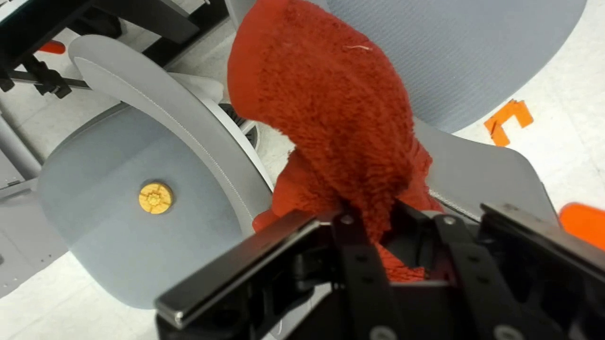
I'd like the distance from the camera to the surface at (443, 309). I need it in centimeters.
8.7cm.
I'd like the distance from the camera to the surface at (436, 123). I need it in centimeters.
65.8cm.
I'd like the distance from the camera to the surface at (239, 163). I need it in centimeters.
35.6cm.
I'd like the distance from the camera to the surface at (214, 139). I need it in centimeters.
35.3cm.
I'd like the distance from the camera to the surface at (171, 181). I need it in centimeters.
79.2cm.
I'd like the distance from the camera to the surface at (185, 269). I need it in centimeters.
83.1cm.
